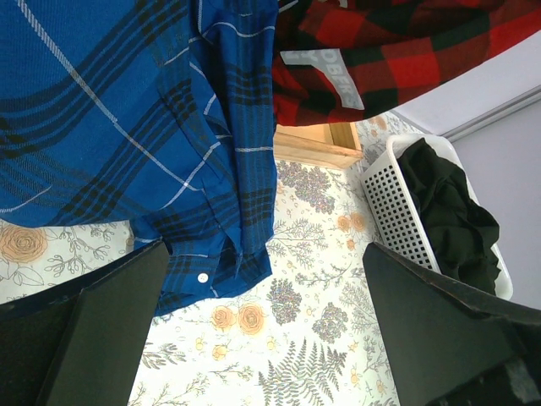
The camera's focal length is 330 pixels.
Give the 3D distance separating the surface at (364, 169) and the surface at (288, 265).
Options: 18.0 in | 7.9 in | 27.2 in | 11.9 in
11.9 in
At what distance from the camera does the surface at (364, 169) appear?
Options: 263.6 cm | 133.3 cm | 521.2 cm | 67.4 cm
67.4 cm
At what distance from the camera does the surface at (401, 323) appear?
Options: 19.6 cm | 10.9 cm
10.9 cm
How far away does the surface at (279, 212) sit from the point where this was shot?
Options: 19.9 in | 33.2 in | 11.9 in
19.9 in
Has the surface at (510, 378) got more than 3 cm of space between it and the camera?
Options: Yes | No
Yes
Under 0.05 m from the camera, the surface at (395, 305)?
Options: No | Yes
No
